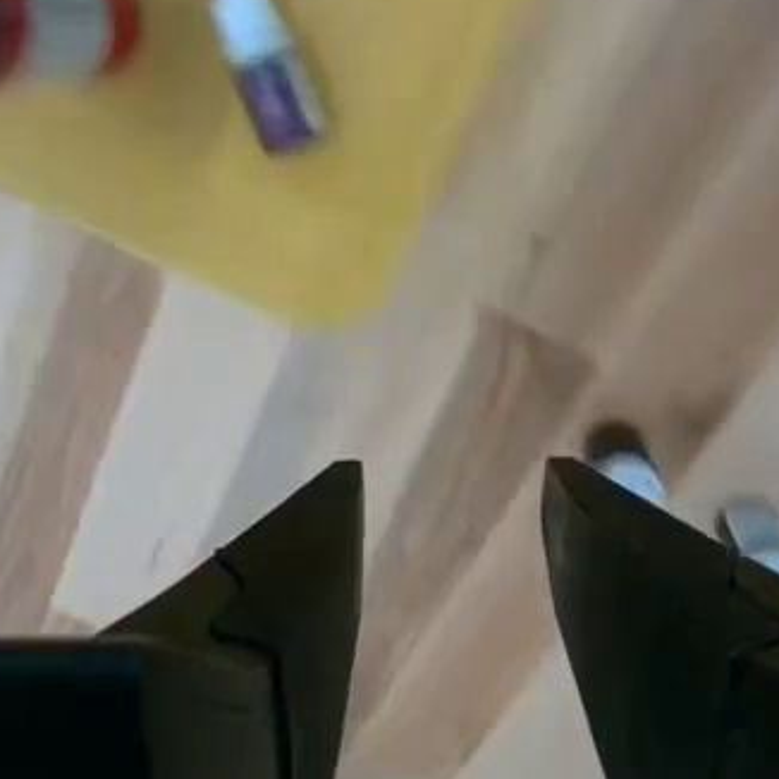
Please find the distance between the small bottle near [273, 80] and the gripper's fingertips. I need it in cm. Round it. 13 cm.
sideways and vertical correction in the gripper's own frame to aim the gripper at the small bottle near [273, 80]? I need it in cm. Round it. Left: 4 cm; up: 6 cm.
